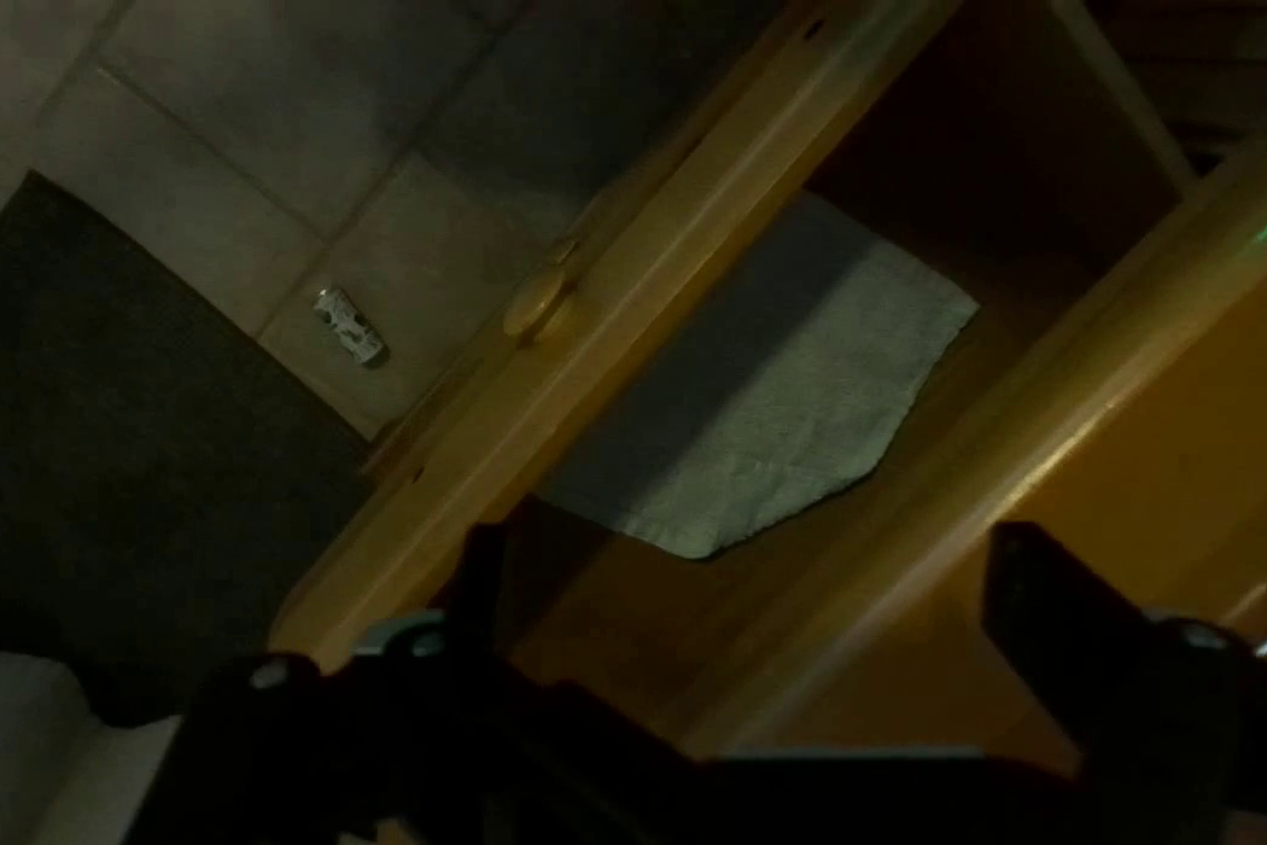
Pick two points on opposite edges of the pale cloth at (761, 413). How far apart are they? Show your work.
Physical size ≈ 23.8 cm
Edges: (646, 543), (906, 252)
Size in the image = √((906 - 646)² + (543 - 252)²) = 390 px
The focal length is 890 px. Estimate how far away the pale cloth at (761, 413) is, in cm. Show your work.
Distance = focal length × physical size / size in the image = 890 × 23.8 / 390 = 54.3 cm
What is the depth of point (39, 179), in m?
0.998
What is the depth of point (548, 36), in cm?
103.1
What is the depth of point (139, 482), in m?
1.147
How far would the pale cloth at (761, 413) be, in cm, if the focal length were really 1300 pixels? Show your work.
Distance = focal length × physical size / size in the image = 1300 × 23.8 / 390 = 79.3 cm
